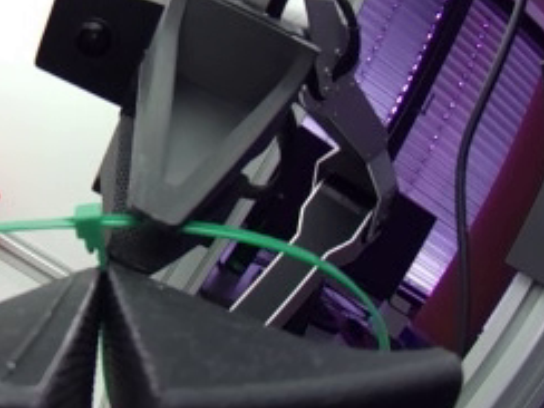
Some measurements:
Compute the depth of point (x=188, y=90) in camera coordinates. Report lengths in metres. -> 0.140 m
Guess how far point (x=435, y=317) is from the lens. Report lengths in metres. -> 2.295 m
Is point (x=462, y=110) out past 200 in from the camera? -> nope
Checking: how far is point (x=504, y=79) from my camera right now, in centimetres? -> 275.6 cm
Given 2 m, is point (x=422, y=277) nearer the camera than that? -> nope
